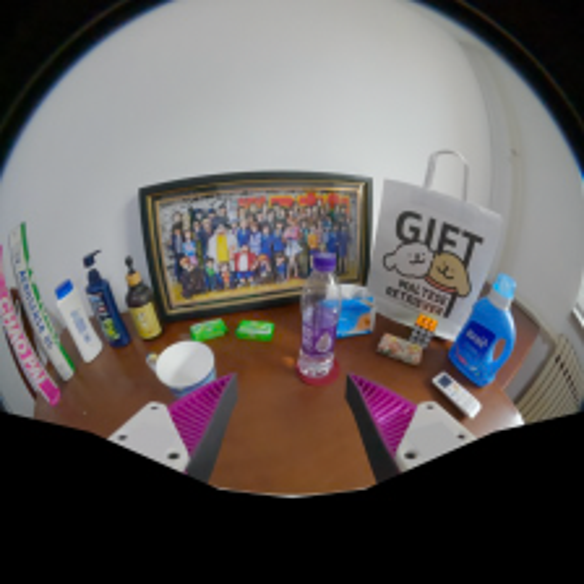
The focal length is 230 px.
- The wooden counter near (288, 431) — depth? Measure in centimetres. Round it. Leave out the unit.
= 31
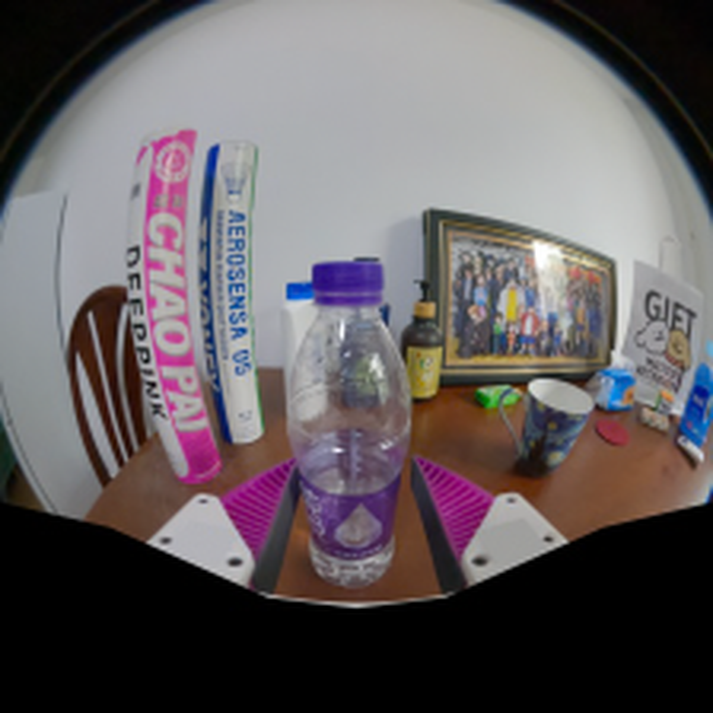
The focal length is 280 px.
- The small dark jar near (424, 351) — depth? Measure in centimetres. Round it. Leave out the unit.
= 43
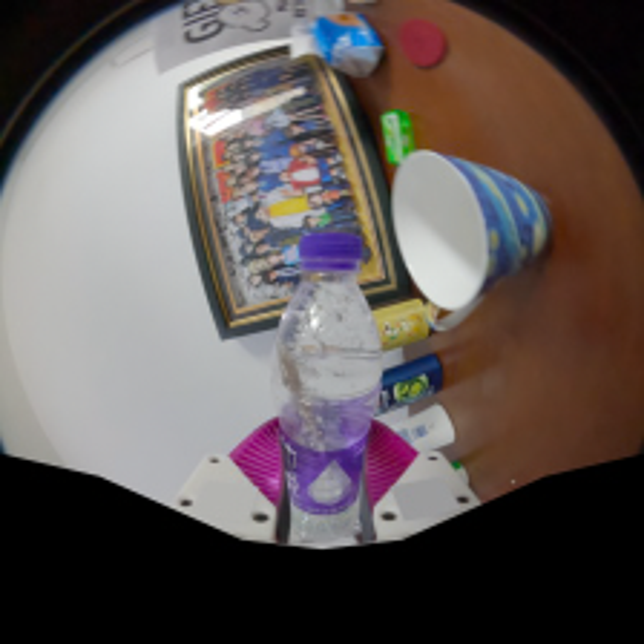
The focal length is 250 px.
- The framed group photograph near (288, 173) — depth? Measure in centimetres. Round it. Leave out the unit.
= 36
